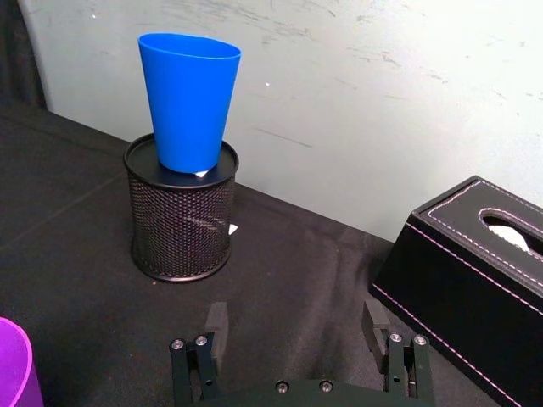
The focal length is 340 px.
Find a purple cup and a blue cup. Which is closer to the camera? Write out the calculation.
Purple cup: pixel (13, 338), depth ≈ 14.6 cm
Blue cup: pixel (189, 71), depth ≈ 18.7 cm
Comparison: 14.6 < 18.7
Closer to the camera: purple cup
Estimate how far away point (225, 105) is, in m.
0.214
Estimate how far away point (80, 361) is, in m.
0.211
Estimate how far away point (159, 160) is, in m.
0.237
